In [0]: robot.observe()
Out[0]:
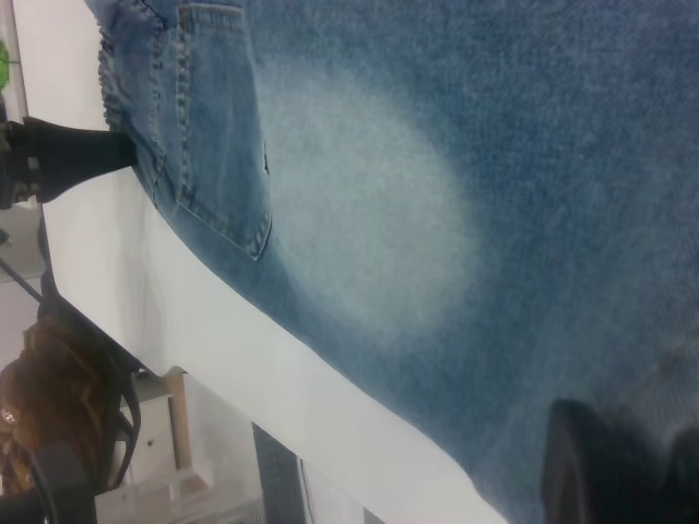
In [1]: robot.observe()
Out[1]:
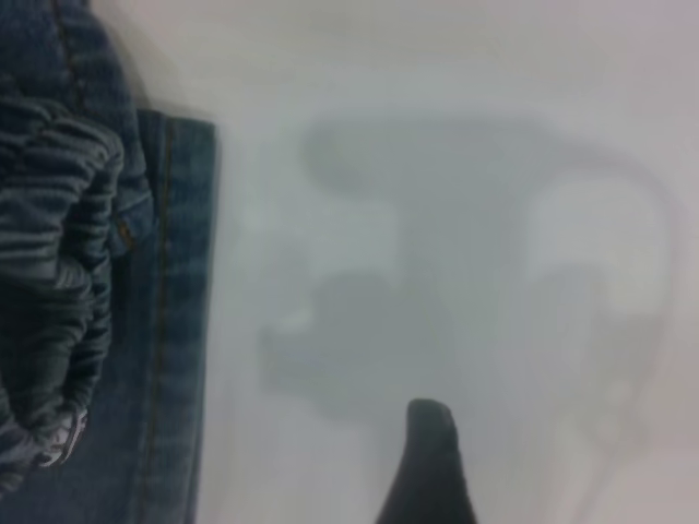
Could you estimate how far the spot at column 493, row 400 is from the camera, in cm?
28.5 centimetres

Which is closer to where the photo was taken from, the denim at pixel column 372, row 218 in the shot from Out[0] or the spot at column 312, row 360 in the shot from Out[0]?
the denim at pixel column 372, row 218 in the shot from Out[0]

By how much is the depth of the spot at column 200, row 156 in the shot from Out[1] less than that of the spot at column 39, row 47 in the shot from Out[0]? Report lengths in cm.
44.3 centimetres

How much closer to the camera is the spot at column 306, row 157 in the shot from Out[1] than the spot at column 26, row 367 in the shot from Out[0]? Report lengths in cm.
159.8 centimetres

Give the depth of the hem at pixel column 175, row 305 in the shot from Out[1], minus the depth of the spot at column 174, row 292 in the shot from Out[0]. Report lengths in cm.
-22.3 centimetres

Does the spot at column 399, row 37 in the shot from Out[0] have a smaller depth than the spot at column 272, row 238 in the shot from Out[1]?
yes

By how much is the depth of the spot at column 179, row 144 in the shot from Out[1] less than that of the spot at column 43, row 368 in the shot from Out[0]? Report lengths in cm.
160.8 centimetres

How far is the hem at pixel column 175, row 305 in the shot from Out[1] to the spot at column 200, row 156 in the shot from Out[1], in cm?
6.0 centimetres

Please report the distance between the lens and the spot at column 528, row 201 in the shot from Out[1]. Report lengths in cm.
28.3 centimetres

